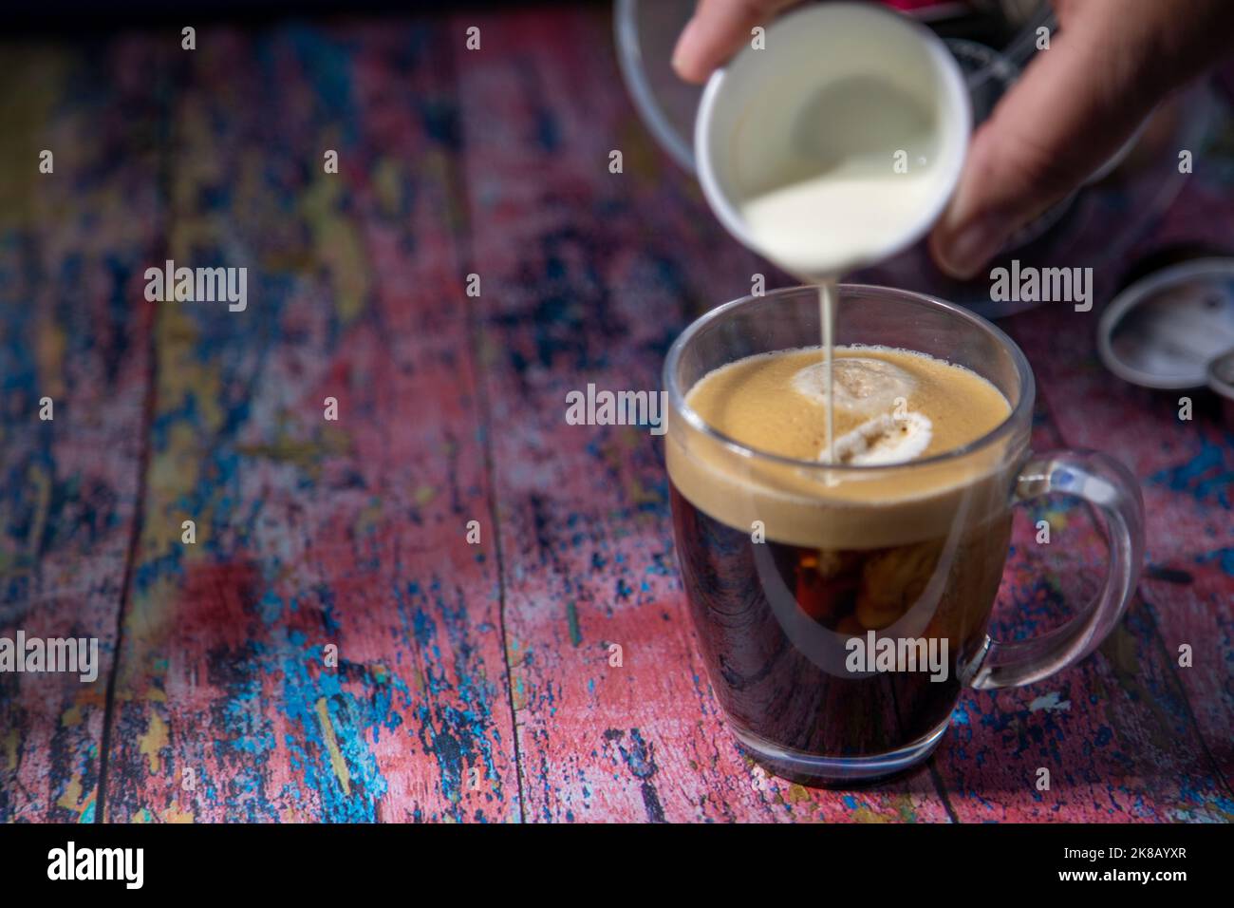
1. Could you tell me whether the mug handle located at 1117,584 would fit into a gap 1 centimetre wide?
no
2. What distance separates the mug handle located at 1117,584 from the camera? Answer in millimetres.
The range from the camera to the mug handle located at 1117,584 is 491 millimetres.
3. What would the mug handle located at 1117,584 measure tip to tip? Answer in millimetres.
From one end to the other, the mug handle located at 1117,584 is roughly 54 millimetres.
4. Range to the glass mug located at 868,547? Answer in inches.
The glass mug located at 868,547 has a depth from the camera of 18.7 inches.
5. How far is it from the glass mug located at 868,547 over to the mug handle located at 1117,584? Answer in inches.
The real-world distance between the glass mug located at 868,547 and the mug handle located at 1117,584 is approximately 2.4 inches.
